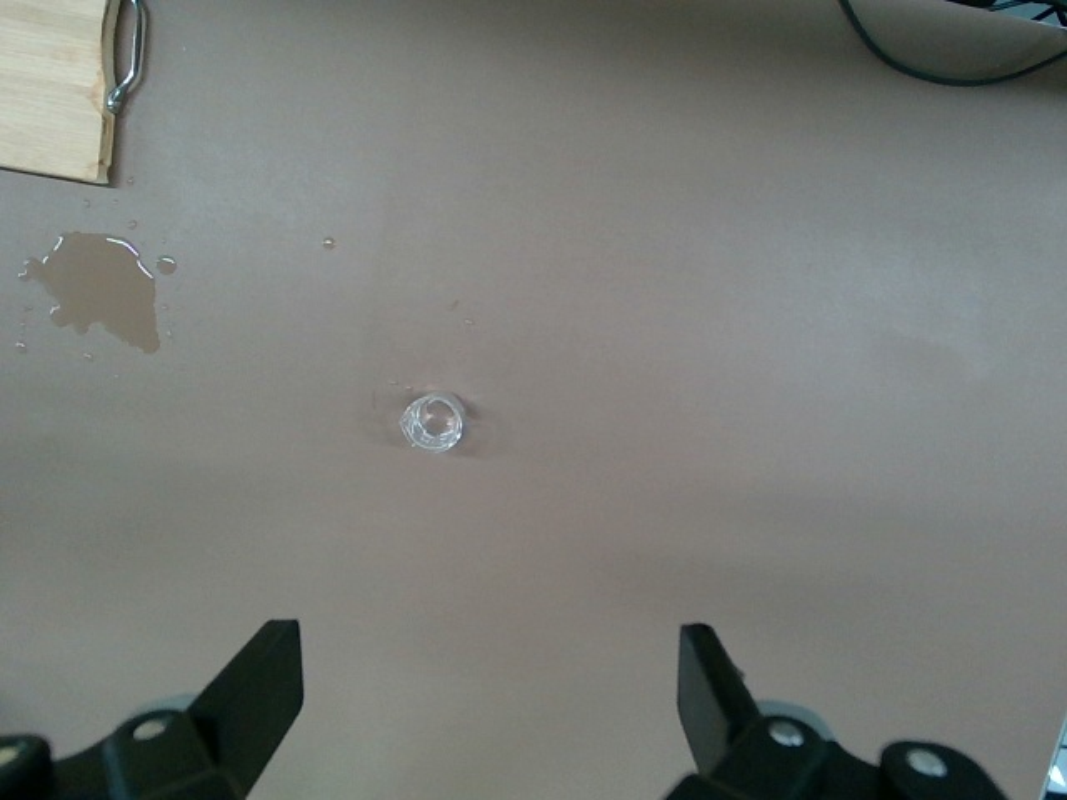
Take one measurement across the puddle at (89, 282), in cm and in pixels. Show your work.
True size ~ 11.6 cm
Edge pixels: (25, 263), (153, 301)
Apparent size = sqrt((153 - 25)**2 + (301 - 263)**2) = 134 px
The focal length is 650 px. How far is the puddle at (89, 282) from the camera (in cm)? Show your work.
Distance = focal length * true size / apparent size = 650 * 11.6 / 134 = 56.3 cm
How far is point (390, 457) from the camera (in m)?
0.600
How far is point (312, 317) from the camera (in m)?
0.580
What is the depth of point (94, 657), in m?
0.621
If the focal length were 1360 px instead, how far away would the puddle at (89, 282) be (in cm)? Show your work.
Distance = focal length * true size / apparent size = 1360 * 11.6 / 134 = 117.7 cm
